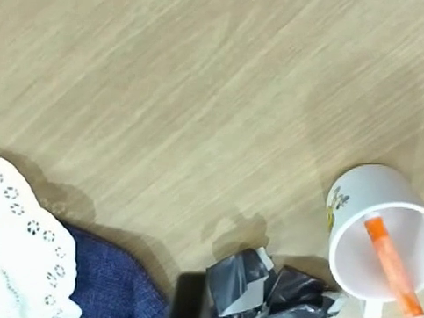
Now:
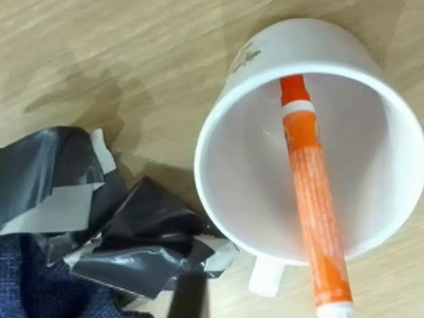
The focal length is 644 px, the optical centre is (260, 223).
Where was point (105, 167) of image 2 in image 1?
[268, 266]
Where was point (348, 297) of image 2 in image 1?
[422, 313]
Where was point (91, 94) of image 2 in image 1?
[249, 227]
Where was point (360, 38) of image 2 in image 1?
[395, 166]
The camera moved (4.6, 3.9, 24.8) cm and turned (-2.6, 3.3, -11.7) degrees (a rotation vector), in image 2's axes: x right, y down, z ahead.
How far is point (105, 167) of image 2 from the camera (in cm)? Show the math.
Same point in image 1: (268, 266)
Lens distortion: small
With the camera's turn undone = (268, 266) rotated by (2.6, -3.3, 11.7) degrees = (225, 234)
Shift in x = 225 − 105 = 120 px
Pixels from centre = 225 − 260 = -35 px
Depth = (focal length × move right − pixels from centre × move ahead) / shift = (644 × 4.6 − (-35) × 24.8) / 120 = (2962.4 − (-868)) / 120 = 3830.4 / 120 = 31.9 cm
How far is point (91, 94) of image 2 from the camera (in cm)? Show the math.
Same point in image 1: (249, 227)
Lens distortion: small
With the camera's turn undone = (249, 227) rotated by (2.6, -3.3, 11.7) degrees = (214, 192)
Shift in x = 214 − 91 = 123 px
Pixels from centre = 214 − 260 = -46 px
Depth = (focal length × move right − pixels from centre × move ahead) / shift = (644 × 4.6 − (-46) × 24.8) / 123 = (2962.4 − (-1140.8)) / 123 = 4103.2 / 123 = 33.4 cm
